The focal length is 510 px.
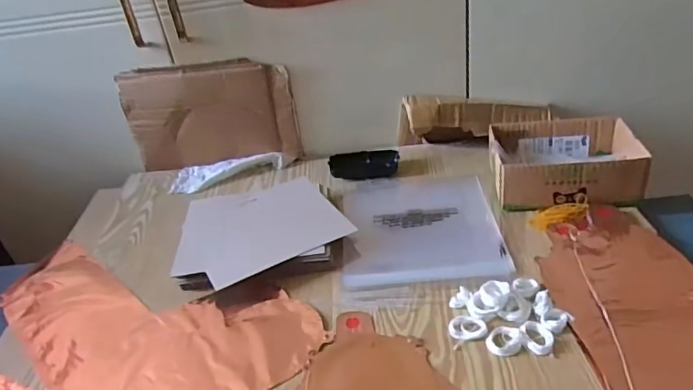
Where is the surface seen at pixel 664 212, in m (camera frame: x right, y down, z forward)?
(0.416, 0.022, 0.672)

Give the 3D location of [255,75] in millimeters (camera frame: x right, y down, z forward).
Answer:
(-147, -193, 832)

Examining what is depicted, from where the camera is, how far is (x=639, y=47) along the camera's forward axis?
844mm

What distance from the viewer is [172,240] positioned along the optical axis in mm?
746

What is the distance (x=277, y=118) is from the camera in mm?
875

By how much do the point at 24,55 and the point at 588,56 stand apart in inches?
46.79

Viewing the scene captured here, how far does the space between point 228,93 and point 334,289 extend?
40.1cm

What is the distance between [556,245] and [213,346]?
418 millimetres

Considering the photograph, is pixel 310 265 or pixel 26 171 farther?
pixel 26 171

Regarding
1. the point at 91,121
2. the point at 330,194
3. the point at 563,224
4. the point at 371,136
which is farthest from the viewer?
the point at 91,121

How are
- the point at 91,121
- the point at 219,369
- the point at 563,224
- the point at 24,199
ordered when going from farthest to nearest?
the point at 91,121, the point at 24,199, the point at 563,224, the point at 219,369

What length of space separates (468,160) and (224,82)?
1.356 ft

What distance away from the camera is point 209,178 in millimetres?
868

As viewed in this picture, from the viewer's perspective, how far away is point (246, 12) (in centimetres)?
80.6

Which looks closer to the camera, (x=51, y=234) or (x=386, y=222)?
(x=386, y=222)

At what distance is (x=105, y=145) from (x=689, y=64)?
131.8cm

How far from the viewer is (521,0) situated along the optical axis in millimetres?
817

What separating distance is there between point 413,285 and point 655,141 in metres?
0.59

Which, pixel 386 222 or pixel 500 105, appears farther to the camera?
pixel 500 105

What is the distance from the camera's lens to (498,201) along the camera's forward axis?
725 millimetres

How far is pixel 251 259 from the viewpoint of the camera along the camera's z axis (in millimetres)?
657

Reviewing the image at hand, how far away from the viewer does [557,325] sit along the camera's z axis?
0.52m

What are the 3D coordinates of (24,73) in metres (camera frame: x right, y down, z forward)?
(-0.739, -0.279, 1.183)
